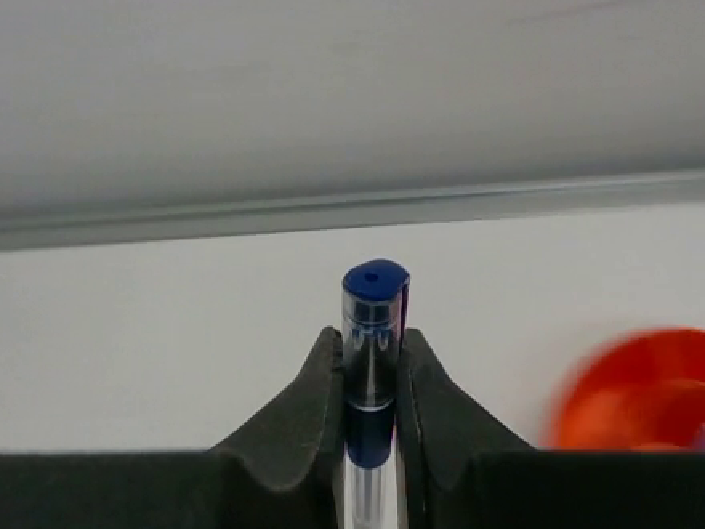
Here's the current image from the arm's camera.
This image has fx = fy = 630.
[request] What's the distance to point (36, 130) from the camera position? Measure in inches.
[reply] about 24.1 in
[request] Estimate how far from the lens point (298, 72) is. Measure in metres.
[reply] about 0.520 m
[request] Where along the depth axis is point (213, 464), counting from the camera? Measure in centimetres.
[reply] about 4.1 cm
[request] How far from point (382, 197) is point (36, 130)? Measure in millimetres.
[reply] about 340 mm
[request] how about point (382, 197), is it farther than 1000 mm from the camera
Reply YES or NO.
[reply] NO
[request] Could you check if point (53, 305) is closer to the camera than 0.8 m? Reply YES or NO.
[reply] YES
